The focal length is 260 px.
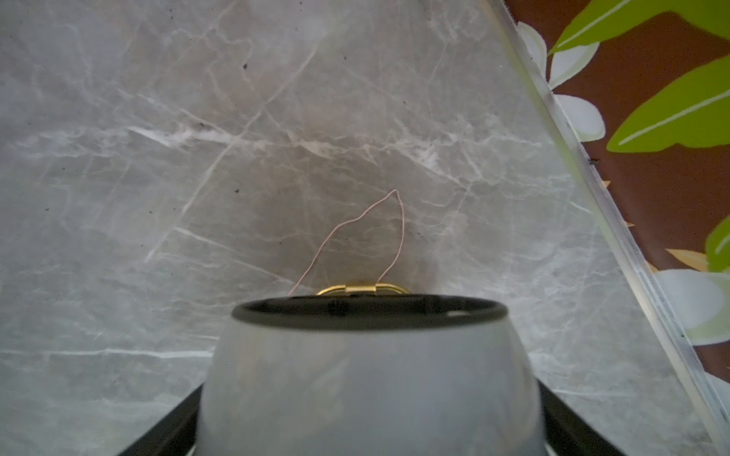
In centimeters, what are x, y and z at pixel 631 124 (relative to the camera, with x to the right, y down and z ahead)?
(17.8, -6.4, 16.9)

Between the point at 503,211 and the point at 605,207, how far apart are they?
12.7 centimetres

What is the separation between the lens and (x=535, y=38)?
0.650 ft

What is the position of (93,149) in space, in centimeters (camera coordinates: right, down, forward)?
(-13.5, -3.7, 12.8)

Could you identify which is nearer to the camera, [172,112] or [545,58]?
[172,112]

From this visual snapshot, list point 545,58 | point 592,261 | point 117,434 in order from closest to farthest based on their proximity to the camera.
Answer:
point 117,434, point 592,261, point 545,58

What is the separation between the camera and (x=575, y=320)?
14.7 cm

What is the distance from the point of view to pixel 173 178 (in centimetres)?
13.1

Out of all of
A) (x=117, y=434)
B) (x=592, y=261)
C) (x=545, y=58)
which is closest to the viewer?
(x=117, y=434)

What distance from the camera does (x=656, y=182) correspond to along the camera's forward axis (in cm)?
17.1

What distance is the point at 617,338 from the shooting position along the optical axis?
0.487ft

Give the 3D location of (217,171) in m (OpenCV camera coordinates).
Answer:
(-0.075, -0.027, 0.133)

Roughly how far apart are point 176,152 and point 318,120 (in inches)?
2.95

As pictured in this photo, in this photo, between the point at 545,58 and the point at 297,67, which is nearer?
the point at 297,67

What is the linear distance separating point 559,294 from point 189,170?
212 millimetres

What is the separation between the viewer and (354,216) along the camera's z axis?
0.138 metres

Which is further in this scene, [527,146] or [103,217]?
[527,146]

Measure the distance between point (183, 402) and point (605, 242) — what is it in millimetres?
213

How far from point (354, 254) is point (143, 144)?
0.395 feet

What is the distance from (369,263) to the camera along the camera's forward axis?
0.137 meters

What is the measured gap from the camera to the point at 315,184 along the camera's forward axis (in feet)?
0.449

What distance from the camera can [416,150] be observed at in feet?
0.468

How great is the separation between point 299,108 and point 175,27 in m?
0.075
